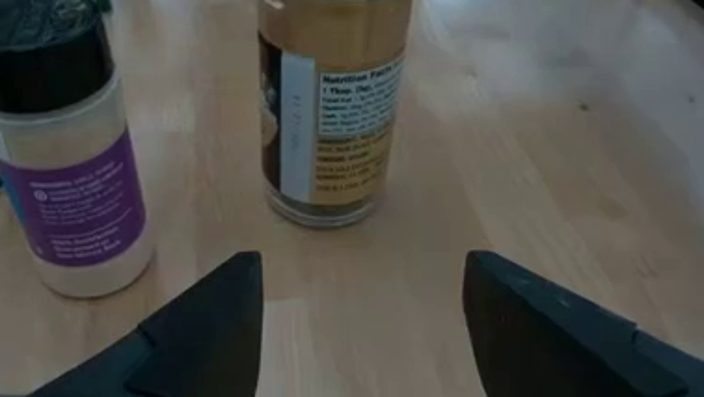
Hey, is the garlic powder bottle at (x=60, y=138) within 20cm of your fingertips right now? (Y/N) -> Y
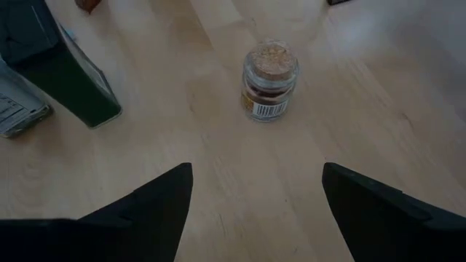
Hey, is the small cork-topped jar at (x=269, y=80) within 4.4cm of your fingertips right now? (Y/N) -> N
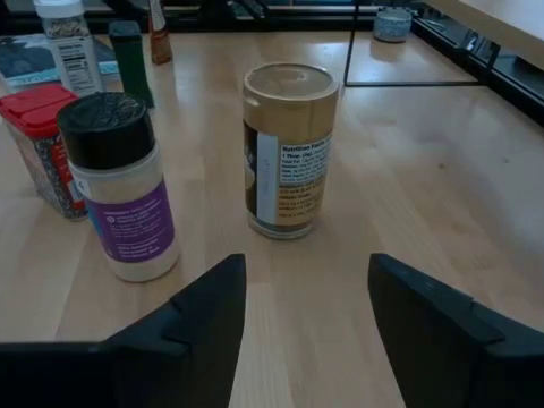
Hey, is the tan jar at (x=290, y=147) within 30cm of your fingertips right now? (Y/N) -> Y
